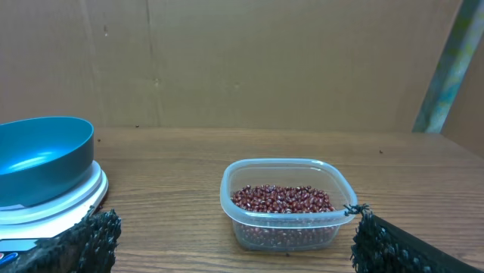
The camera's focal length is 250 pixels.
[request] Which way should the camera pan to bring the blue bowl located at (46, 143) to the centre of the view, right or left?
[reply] left
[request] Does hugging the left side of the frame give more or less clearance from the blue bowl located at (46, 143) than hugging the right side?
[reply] less
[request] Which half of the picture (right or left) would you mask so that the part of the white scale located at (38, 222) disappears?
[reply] left
